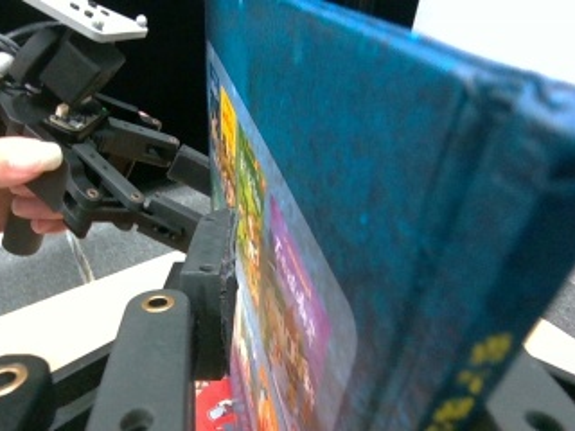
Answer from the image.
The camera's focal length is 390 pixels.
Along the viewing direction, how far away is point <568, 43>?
About 120.4 centimetres.
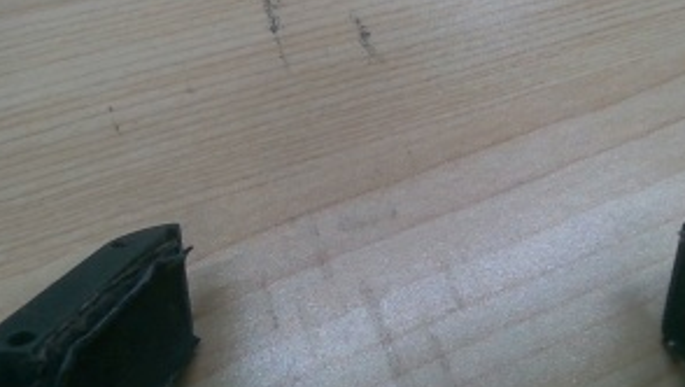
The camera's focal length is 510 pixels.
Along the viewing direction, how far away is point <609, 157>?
About 11.0 centimetres.
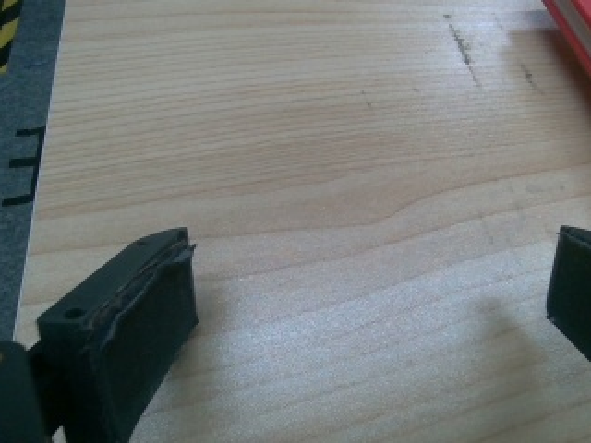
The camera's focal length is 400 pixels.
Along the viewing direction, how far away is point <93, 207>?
About 12.1 centimetres.
